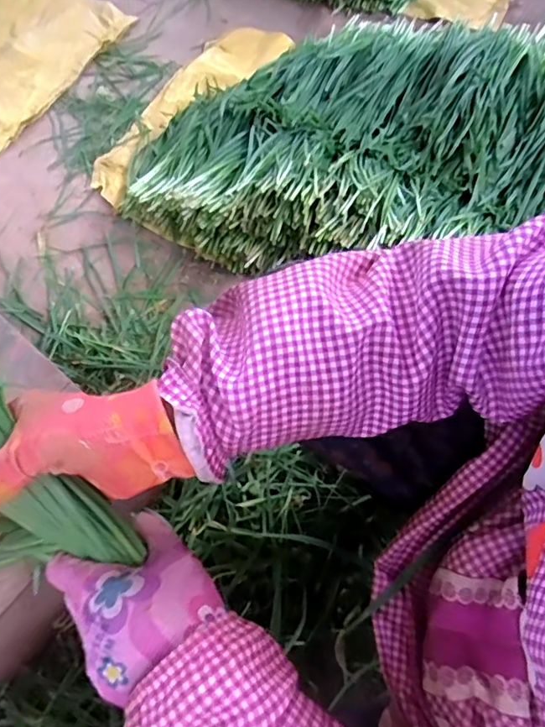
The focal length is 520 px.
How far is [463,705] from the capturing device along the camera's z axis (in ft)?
1.032

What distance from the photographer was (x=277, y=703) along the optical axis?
0.273 meters

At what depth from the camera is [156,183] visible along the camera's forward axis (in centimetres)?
85.6

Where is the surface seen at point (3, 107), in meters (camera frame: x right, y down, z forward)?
(-0.559, -0.533, 1.063)

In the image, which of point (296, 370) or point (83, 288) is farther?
point (83, 288)

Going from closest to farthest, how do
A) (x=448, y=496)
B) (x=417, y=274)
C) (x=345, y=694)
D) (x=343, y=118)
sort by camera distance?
(x=417, y=274)
(x=448, y=496)
(x=345, y=694)
(x=343, y=118)

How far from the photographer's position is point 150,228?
0.923 m

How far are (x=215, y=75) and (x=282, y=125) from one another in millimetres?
333

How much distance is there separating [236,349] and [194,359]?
0.089ft

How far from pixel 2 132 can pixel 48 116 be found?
0.096 metres

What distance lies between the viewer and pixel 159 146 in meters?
0.960

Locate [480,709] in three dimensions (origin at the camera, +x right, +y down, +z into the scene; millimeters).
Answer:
(123, 205, 312)

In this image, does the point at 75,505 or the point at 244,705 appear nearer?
the point at 244,705

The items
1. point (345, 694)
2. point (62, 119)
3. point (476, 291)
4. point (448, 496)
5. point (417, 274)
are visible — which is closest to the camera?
point (476, 291)

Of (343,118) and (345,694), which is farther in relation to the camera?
(343,118)

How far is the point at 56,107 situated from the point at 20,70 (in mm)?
147

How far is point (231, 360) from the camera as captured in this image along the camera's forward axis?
0.312 meters

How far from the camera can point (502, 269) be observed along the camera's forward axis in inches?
11.48

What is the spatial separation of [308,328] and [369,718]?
509mm

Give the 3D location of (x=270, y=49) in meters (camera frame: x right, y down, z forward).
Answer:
(-0.004, -0.695, 1.127)

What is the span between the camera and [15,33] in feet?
3.814

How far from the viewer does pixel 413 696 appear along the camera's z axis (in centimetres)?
36.0

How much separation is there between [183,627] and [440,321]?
234 millimetres
